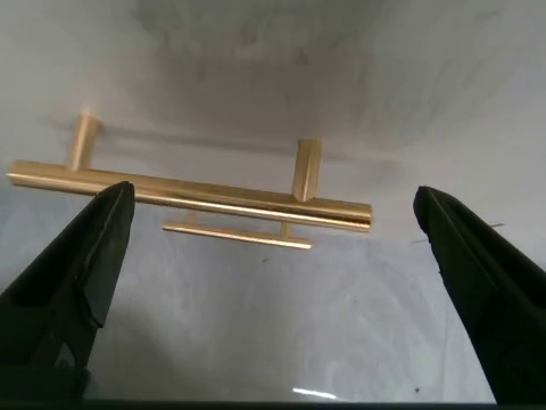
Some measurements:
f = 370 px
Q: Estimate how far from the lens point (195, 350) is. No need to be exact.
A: 553 millimeters
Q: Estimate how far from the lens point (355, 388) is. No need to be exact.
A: 545 millimeters
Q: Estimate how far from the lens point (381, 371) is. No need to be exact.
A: 548 millimeters
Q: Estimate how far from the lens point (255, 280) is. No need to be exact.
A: 566 millimeters
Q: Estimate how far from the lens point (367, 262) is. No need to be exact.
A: 571 millimeters
